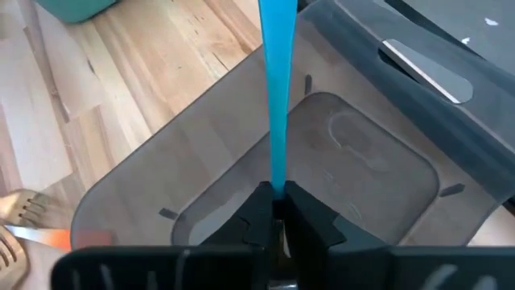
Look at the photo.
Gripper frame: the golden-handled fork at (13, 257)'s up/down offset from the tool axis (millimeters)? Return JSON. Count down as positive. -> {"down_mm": 90}
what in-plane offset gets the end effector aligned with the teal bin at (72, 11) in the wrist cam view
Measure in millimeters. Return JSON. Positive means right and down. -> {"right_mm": -201, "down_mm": -92}
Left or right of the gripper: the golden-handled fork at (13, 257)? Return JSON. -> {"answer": "left"}
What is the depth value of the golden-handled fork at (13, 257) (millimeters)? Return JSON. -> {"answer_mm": 194}
